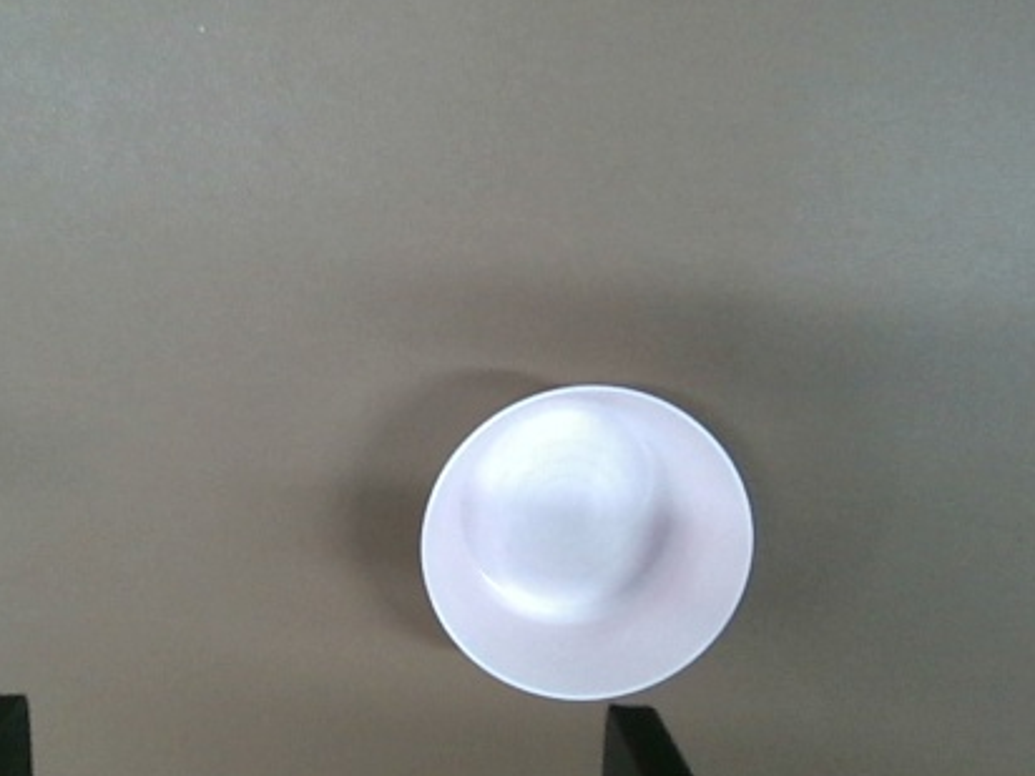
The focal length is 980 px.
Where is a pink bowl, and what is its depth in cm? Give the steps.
Pixel: (584, 541)
Endpoints: (471, 659), (701, 428)
Apparent size = √((701 − 471)² + (659 − 428)²) = 326 px
Real size ≈ 12.1 cm
Distance = focal length × real size / apparent size = 980 × 12.1 / 326 = 36.4 cm
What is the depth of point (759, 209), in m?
0.37
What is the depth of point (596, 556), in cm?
39.8
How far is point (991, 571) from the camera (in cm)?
39.6
